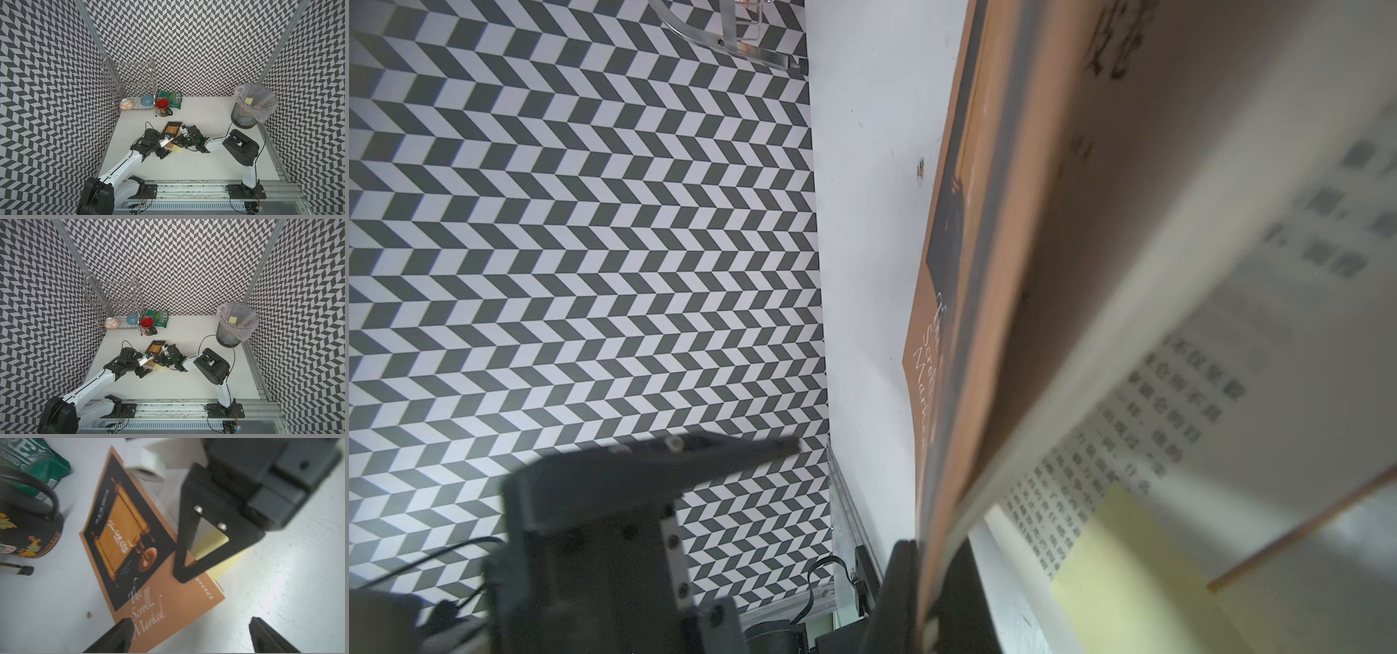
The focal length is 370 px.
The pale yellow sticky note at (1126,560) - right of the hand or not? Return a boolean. true
